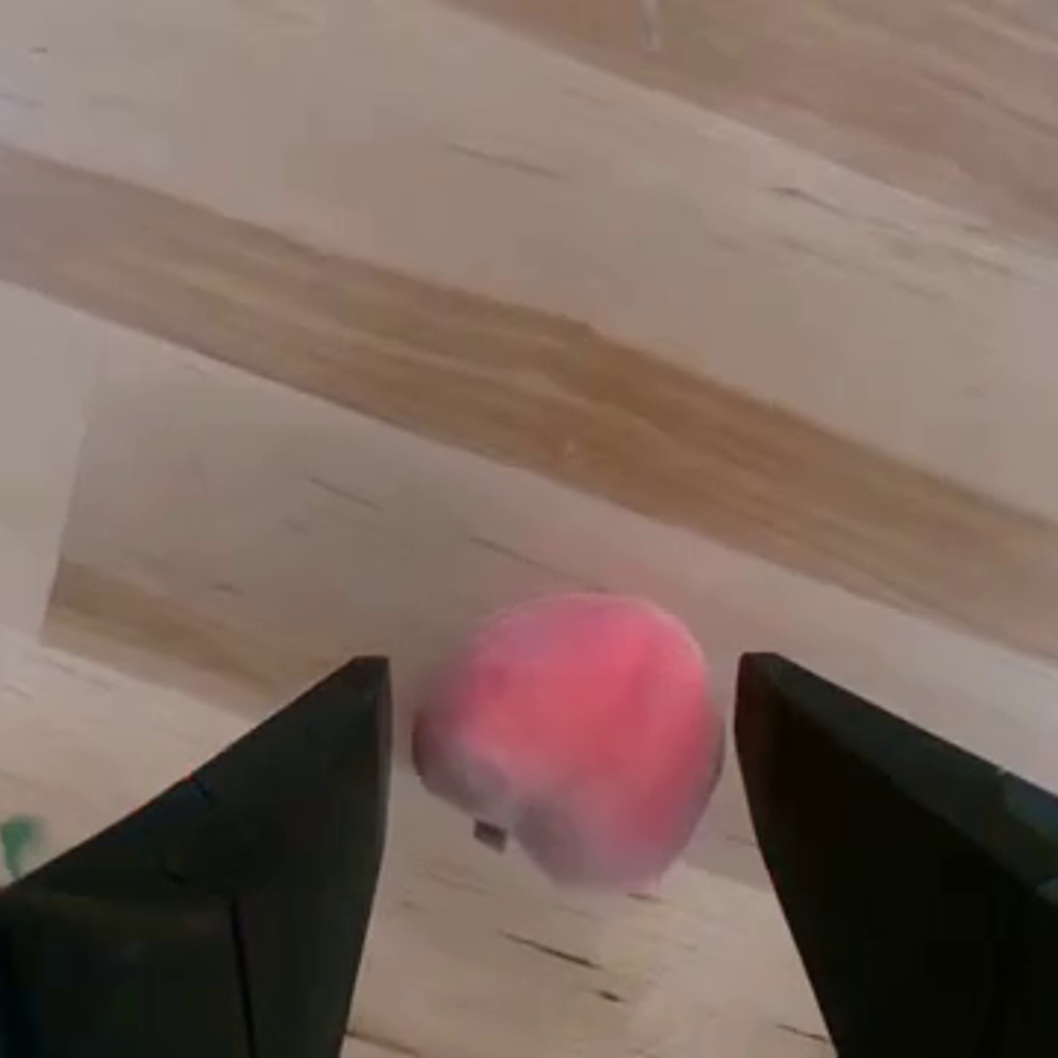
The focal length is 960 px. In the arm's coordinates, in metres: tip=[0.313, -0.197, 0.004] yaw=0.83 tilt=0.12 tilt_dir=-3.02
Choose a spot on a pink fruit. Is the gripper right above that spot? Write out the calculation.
Pink fruit: at (568, 724)
Going straight down, the gripper lands at: (578, 692)
Gap right in the image ≈ -0.002 m
Gap up in the image ≈ -0.004 m
Image right, in the arm's axes = (cos(yaw), sin(yaw)) = (cos(0.83), sin(0.83)) = (0.675, 0.738)
Image up, in the arm's axes = (-sin(yaw), cos(yaw)) = (-0.738, 0.675)
Move = gap right * image right + gap up * image up = -0.002 * (0.675, 0.738) + (-0.004) * (-0.738, 0.675) = (0.002, -0.004) m
New position = tip + move = (0.313, -0.197) + (0.002, -0.004) = (0.315, -0.201) m
Distance to move = sqrt(0.002^2 + (-0.004)^2) = 0.004 m
Lined up (within 0.02 m)? 0.004 < 0.02, so yes
